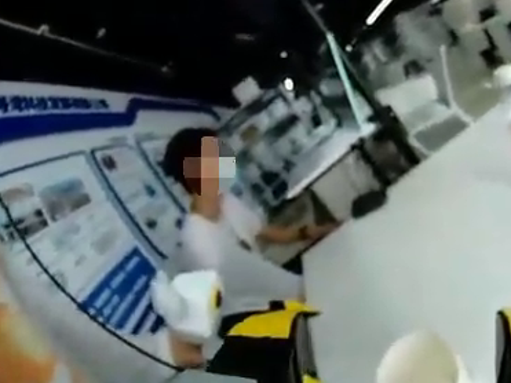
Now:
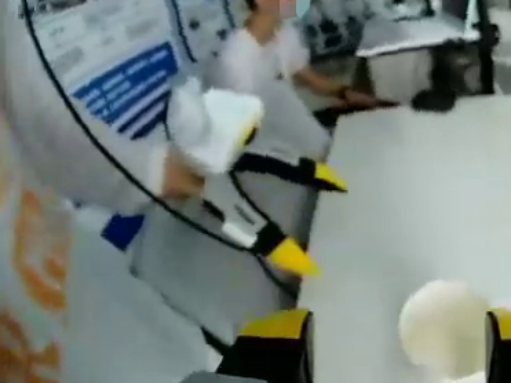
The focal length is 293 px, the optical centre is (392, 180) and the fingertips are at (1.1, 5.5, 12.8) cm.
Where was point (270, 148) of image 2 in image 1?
[243, 304]
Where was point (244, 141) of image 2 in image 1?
[215, 304]
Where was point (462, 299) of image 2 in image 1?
[425, 346]
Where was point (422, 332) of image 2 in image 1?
out of view
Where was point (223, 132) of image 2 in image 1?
[197, 304]
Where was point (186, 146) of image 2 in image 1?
[175, 324]
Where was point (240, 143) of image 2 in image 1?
[213, 308]
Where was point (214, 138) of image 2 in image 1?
[191, 310]
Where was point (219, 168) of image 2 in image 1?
[207, 333]
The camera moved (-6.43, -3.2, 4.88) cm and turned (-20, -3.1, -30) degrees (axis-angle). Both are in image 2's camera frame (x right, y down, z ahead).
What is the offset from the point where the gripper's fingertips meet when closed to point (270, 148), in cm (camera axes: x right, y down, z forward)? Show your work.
Match in image 1: (243, 304)
Lens distortion: too large to triangulate
Estimated depth ≈ 29.5 cm
Right of the camera ≈ -13.2 cm
Down from the camera ≈ -3.5 cm
From the fingertips = (right, down, depth) - fingertips = (-13.2, -3.5, 29.5) - (1.1, 5.5, 12.8) = (-14.3, -9.0, 16.7) cm
Would the fingertips close on that exact spot? no
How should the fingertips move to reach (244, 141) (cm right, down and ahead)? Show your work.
Match in image 1: (215, 304)
Lens distortion: too large to triangulate
Estimated depth ≈ 20.9 cm
Right of the camera ≈ -11.8 cm
Down from the camera ≈ -3.1 cm
From the fingertips = (right, down, depth) - fingertips = (-11.8, -3.1, 20.9) - (1.1, 5.5, 12.8) = (-12.9, -8.6, 8.1) cm
Would the fingertips close on that exact spot? no
